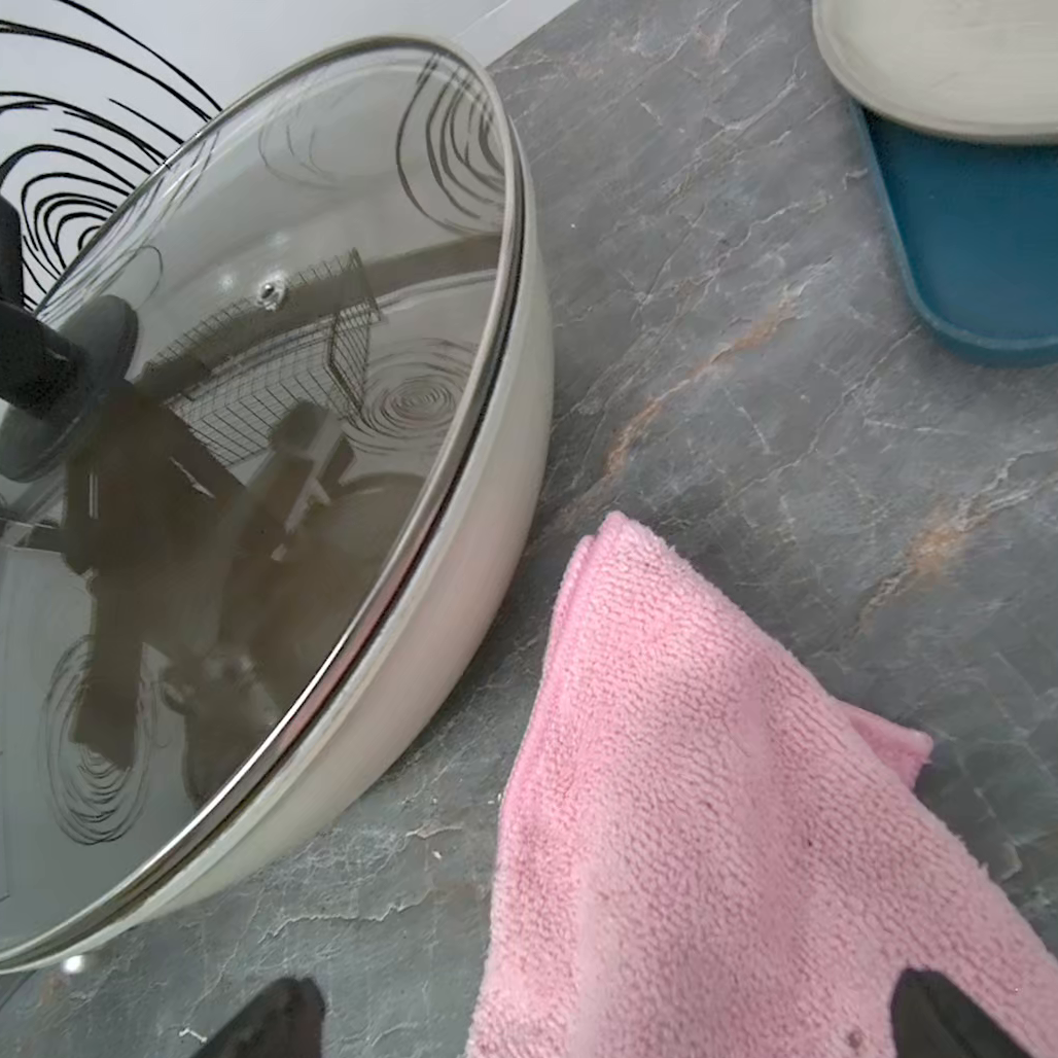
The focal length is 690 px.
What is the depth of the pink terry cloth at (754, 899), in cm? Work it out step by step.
Physical size: about 12.2 cm
Opposite edges: (497, 862), (1041, 942)
Apparent size = sqrt((1041 - 497)^2 + (942 - 862)^2) = 550 px
Depth = focal length * physical size / apparent size = 690 * 12.2 / 550 = 15.3 cm
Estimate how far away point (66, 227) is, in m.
0.51
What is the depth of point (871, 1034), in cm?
14.3
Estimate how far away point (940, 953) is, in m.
0.14
